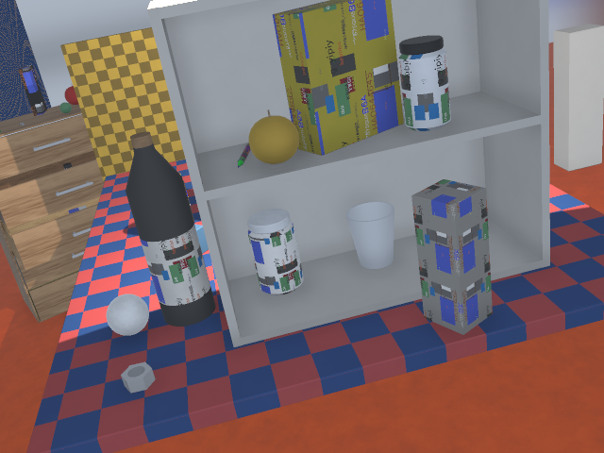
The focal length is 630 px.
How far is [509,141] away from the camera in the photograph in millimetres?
1013

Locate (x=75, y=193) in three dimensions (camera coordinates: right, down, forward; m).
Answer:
(-0.844, -0.121, 2.345)

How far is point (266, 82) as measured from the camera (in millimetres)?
995

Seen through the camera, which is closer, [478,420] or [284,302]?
[284,302]

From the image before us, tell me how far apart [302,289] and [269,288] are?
0.182ft

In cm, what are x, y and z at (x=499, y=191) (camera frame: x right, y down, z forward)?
(34.2, -6.1, 109.0)

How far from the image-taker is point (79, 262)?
2.558 m

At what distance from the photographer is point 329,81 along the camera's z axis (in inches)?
34.41

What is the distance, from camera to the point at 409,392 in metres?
1.796

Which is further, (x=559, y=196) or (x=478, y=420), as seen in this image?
(x=478, y=420)

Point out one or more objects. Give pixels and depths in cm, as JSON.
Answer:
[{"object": "box", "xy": [453, 254], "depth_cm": 83.0}, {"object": "cup", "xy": [373, 233], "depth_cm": 102.4}, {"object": "ball", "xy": [127, 314], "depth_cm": 98.9}]

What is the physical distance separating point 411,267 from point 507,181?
217mm

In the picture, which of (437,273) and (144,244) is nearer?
(437,273)

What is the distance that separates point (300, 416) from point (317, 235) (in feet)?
2.776

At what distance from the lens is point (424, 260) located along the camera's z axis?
880 millimetres

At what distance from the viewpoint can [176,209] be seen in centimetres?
95.4

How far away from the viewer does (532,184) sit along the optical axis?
0.971 metres

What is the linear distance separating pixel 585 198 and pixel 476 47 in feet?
6.364
